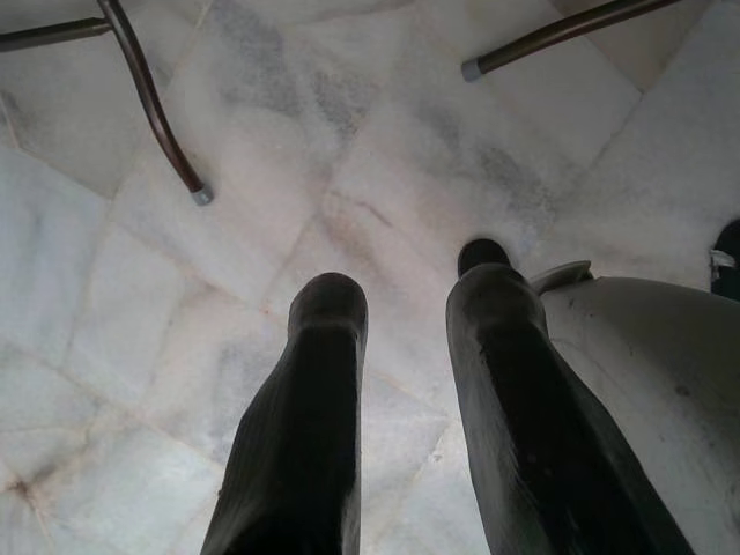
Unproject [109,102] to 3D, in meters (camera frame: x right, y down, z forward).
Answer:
(-0.355, -0.234, 0.627)

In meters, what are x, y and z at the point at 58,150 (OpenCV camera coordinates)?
(-0.430, -0.172, 0.638)

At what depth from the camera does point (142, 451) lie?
0.67 meters

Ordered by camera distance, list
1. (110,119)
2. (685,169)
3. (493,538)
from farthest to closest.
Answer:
(110,119) > (685,169) > (493,538)

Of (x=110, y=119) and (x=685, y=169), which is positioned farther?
(x=110, y=119)

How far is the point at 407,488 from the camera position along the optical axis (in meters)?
0.63

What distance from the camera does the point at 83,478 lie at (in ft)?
2.27

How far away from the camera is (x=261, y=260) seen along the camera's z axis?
0.62 m

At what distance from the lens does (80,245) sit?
650 mm

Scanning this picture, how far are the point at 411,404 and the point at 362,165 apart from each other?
313 millimetres

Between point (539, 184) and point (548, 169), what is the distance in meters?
0.02

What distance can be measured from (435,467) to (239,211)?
0.42m

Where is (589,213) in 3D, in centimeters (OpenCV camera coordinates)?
(26.1, -7.7, 57.0)

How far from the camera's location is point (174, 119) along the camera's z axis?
622mm

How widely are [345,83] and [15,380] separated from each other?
0.64 metres

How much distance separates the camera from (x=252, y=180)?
611mm

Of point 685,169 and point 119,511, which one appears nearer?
point 685,169

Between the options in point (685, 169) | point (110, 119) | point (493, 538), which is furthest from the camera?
point (110, 119)

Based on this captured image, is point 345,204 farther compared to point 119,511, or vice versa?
point 119,511

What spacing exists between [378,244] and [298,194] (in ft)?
0.40

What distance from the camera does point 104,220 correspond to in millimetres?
640

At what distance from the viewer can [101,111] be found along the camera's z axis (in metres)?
0.63

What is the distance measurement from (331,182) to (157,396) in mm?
386
